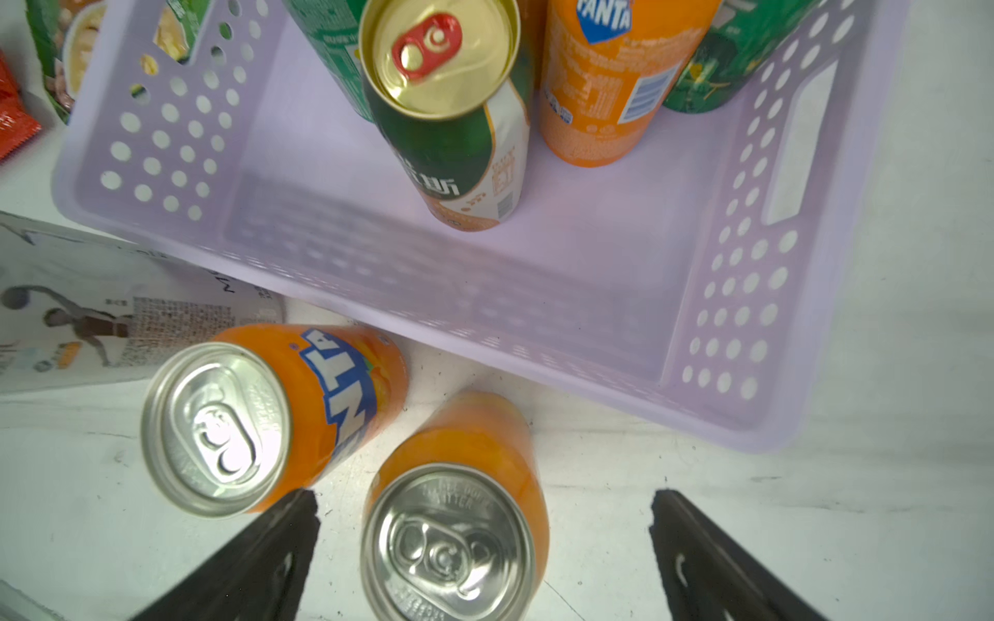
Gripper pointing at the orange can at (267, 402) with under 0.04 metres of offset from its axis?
No
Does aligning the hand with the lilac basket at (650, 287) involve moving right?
Yes
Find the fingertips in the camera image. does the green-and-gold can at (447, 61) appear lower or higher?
Higher
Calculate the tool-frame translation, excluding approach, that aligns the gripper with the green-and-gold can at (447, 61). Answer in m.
left 0.014; up 0.105
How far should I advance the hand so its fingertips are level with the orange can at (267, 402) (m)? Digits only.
0.028
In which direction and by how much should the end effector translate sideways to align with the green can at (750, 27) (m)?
right 0.117
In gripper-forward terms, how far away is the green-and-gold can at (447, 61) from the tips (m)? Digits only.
0.077
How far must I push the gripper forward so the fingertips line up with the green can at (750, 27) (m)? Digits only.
0.129
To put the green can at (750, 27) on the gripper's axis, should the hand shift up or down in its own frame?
up
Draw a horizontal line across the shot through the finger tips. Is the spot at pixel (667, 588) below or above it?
Below
